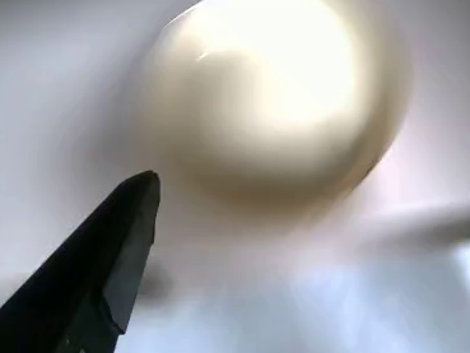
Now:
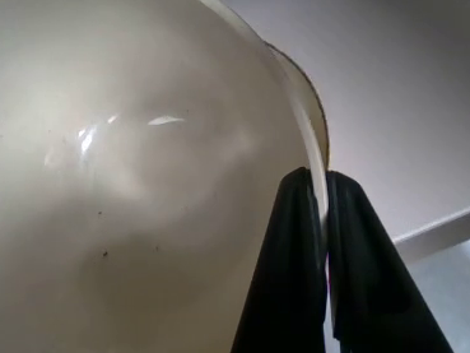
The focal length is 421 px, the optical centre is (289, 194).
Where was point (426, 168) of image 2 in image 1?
out of view
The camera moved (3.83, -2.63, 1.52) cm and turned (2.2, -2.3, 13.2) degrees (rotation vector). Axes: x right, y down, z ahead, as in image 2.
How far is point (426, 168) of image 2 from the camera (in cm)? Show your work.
Same point in image 1: out of view, so can't triangulate
Depth: about 22.2 cm
